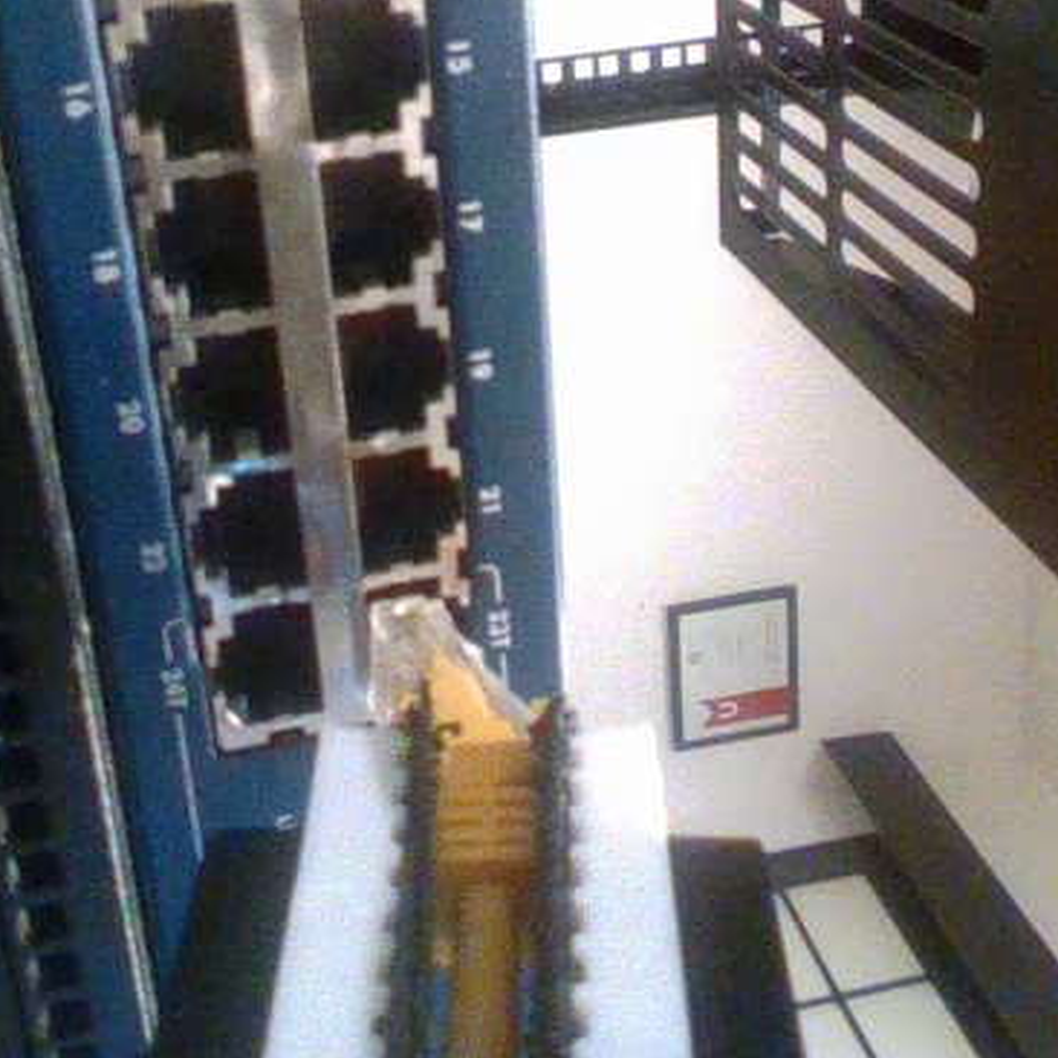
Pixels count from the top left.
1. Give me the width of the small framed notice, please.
0.30 m
